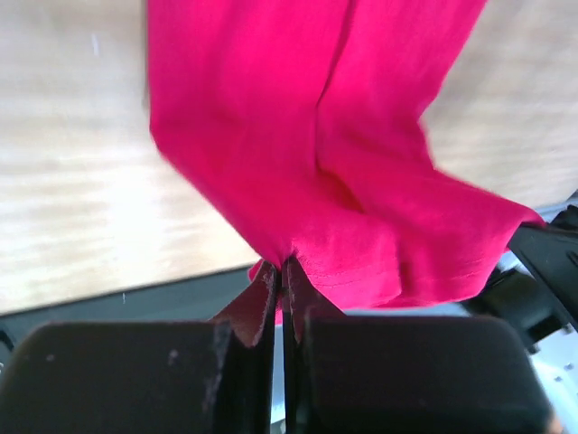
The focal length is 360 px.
Q: How far off is the spot at pixel (x=163, y=93) from whoever took this picture? Roughly is fine. Don't use digits.
A: Nineteen centimetres.
Q: Of the spot at pixel (x=126, y=30) and the spot at pixel (x=271, y=310), is the latter farther from the camera? (yes/no)
A: No.
Q: Give me the depth of the spot at pixel (x=188, y=112). Roughly is fine. Don't use digits.
A: Twenty centimetres.
Q: Find the distance between the spot at pixel (x=135, y=234) and the camera. Roughly is fine. Don't use digits.
A: Twenty-six centimetres.
Q: is the spot at pixel (x=405, y=43) further away than 10 centimetres from cam
(yes/no)
A: Yes.
Q: How far is the spot at pixel (x=126, y=30) from the spot at pixel (x=135, y=234)? Roughly is fine. Don't use digits.
A: Fourteen centimetres.
Q: If I'm looking through this camera, how far away is the spot at pixel (x=222, y=287)? Roughly is fine. Don't use digits.
A: Thirty-four centimetres.
